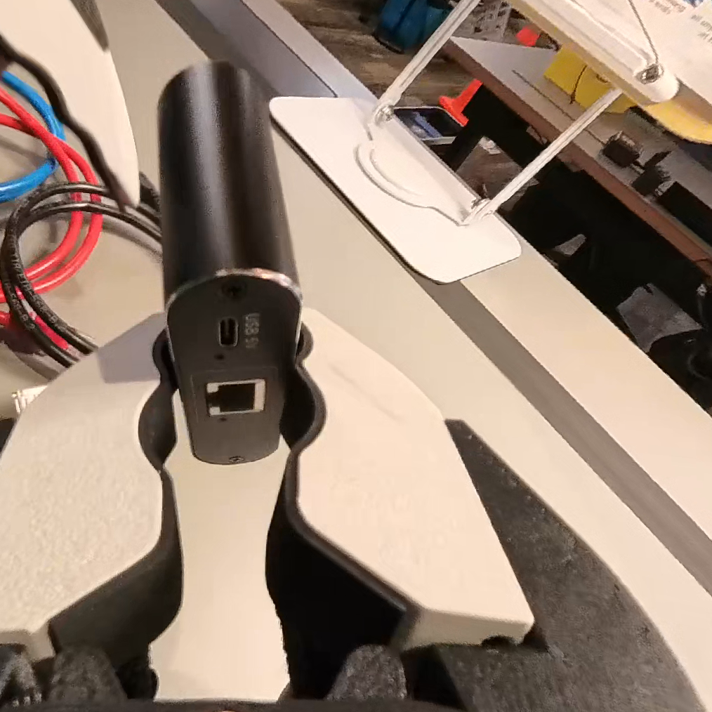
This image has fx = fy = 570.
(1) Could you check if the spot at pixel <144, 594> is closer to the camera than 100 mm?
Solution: yes
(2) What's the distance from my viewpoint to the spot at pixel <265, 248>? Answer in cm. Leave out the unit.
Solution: 8.3
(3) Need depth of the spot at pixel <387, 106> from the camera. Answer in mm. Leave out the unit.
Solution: 541
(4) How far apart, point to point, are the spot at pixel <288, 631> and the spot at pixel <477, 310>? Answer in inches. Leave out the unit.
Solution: 11.7
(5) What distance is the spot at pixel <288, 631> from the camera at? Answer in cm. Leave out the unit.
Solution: 21.9
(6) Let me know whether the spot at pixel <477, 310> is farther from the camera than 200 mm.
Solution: yes
